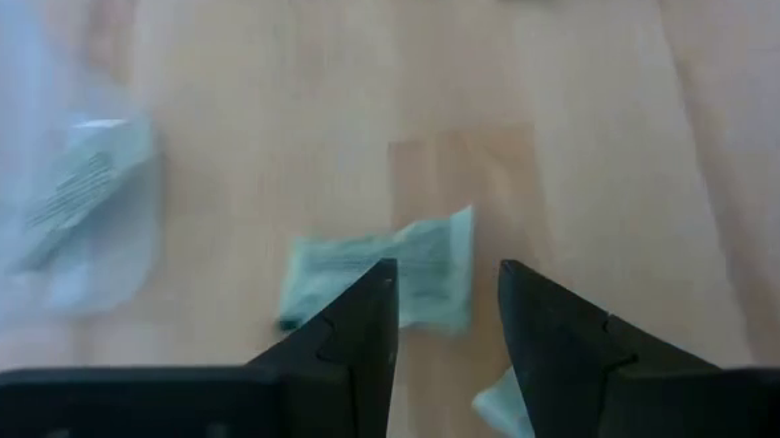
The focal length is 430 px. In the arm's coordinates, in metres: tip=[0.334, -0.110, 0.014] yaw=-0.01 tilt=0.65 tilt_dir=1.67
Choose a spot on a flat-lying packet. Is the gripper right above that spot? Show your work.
Flat-lying packet: pixel (434, 274)
Going straight down, the gripper lands at: (450, 278)
Error right in the image ≈ -0.005 m
Error up in the image ≈ 0.001 m
Image right, in the arm's axes = (cos(yaw), sin(yaw)) = (cos(-0.01), sin(-0.01)) = (1.000, -0.010)
Image up, in the arm's axes = (-sin(yaw), cos(yaw)) = (0.010, 1.000)
Move = error right × image right + error up × image up = -0.005 × (1.000, -0.010) + 0.001 × (0.010, 1.000) = (-0.005, 0.001) m
Goal = tip + move = (0.334, -0.110) + (-0.005, 0.001) = (0.329, -0.109) m
Distance to move = √((-0.005)² + 0.001²) = 0.005 m
Lined up (within 0.02 m)? 0.005 < 0.02, so yes
